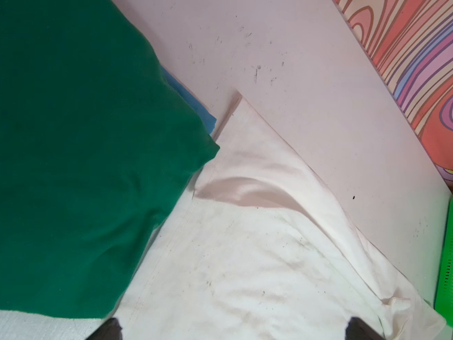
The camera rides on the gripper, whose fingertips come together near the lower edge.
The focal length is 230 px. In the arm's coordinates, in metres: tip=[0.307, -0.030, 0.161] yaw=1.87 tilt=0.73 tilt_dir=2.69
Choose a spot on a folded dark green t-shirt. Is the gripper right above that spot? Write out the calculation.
Folded dark green t-shirt: pixel (27, 160)
Where the gripper would land: (148, 264)
Offset right in the picture ~ -0.083 m
Offset up in the picture ~ 0.078 m
Picture right, in the arm's axes = (cos(yaw), sin(yaw)) = (cos(1.87), sin(1.87)) = (-0.295, 0.956)
Picture up, in the arm's axes = (-sin(yaw), cos(yaw)) = (-0.956, -0.295)
Move = offset right * picture right + offset up * picture up = -0.083 * (-0.295, 0.956) + 0.078 * (-0.956, -0.295) = (-0.050, -0.102) m
Goal = tip + move = (0.307, -0.030) + (-0.050, -0.102) = (0.257, -0.132) m
Distance to move = sqrt((-0.050)**2 + (-0.102)**2) = 0.114 m
Lined up (within 0.02 m)? 0.114 >= 0.02, so no
